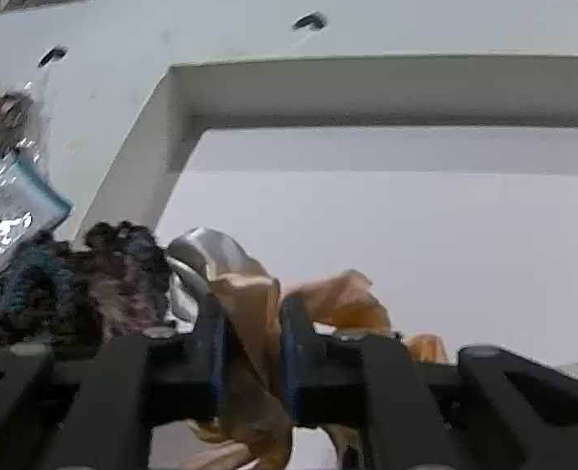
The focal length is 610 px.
The spot at pixel (553, 230) has a depth from the camera of 327 mm.
Comparing the spot at pixel (132, 423) with the tan satin scrunchie at (246, 310), the nearer to the camera is the spot at pixel (132, 423).
From where the picture was taken, the spot at pixel (35, 211) is about 403 mm away.
Between the spot at pixel (379, 215) and the spot at pixel (133, 101), the one that lies farther from the camera is the spot at pixel (133, 101).
The photo places the spot at pixel (76, 205) at a depth of 418 mm.
A straight line from the tan satin scrunchie at (246, 310) to the spot at pixel (132, 423) would be 57 mm long.
